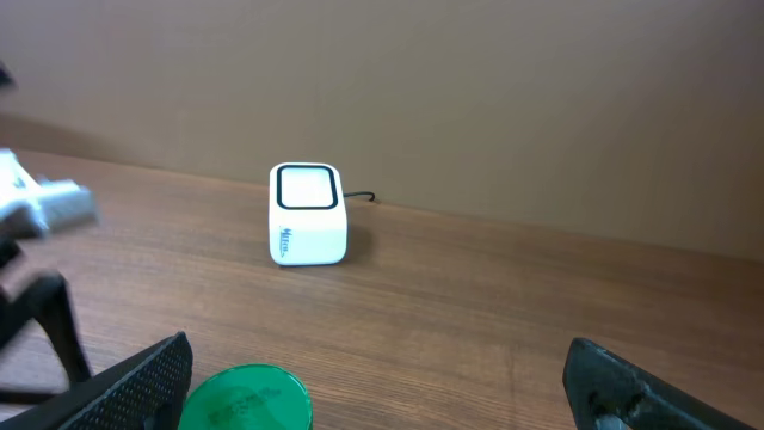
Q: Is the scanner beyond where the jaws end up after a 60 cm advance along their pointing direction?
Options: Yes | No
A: No
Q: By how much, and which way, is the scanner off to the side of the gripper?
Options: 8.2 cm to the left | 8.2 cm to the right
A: 8.2 cm to the left
